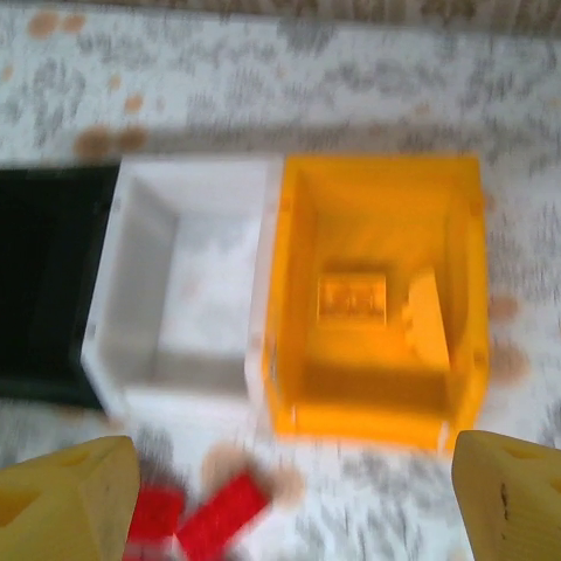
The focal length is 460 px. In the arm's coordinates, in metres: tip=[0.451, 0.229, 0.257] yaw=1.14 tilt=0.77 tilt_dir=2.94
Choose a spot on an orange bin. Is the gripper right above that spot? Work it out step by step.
Orange bin: at (373, 359)
Where the gripper would land: (362, 432)
Gap right in the picture ≈ 0.008 m
Gap up in the picture ≈ 0.049 m
Picture right, in the arm's axes = (cos(yaw), sin(yaw)) = (cos(1.14), sin(1.14)) = (0.418, 0.909)
Picture up, in the arm's axes = (-sin(yaw), cos(yaw)) = (-0.909, 0.418)
Move = gap right · picture right + gap up · picture up = 0.008 · (0.418, 0.909) + 0.049 · (-0.909, 0.418) = (-0.041, 0.028) m
Goal = tip + move = (0.451, 0.229) + (-0.041, 0.028) = (0.410, 0.257) m
Length of the move = √((-0.041)² + 0.028²) = 0.050 m
Lined up (within 0.02 m)? 0.050 ≥ 0.02, so no
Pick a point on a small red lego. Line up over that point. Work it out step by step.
Small red lego: at (212, 526)
Where the gripper would land: (362, 432)
Gap right in the picture ≈ -0.106 m
Gap up in the picture ≈ -0.060 m
Picture right, in the arm's axes = (cos(yaw), sin(yaw)) = (cos(1.14), sin(1.14)) = (0.418, 0.909)
Picture up, in the arm's axes = (-sin(yaw), cos(yaw)) = (-0.909, 0.418)
Move = gap right · picture right + gap up · picture up = -0.106 · (0.418, 0.909) + (-0.060) · (-0.909, 0.418) = (0.010, -0.121) m
Goal = tip + move = (0.451, 0.229) + (0.010, -0.121) = (0.461, 0.108) m
Length of the move = √(0.010² + (-0.121)²) = 0.121 m
Lined up before the move (within 0.02 m)? 0.121 ≥ 0.02, so no
